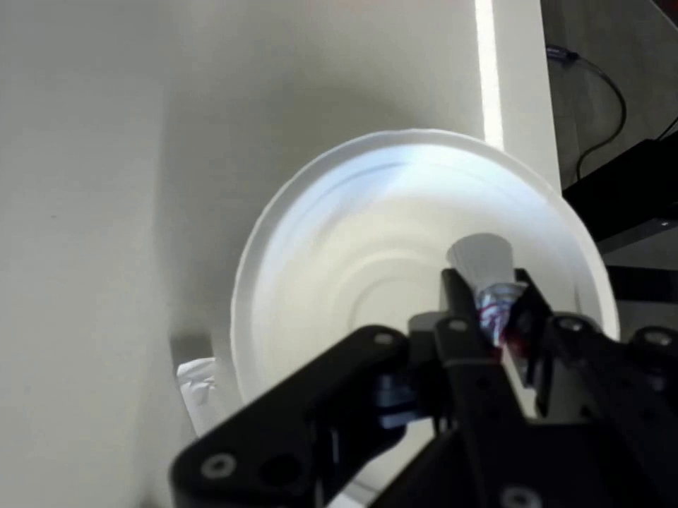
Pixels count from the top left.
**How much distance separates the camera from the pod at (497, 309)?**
146 mm

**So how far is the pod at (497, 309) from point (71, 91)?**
212 mm

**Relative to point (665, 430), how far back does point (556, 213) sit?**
139 mm

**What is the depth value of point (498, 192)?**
225 mm

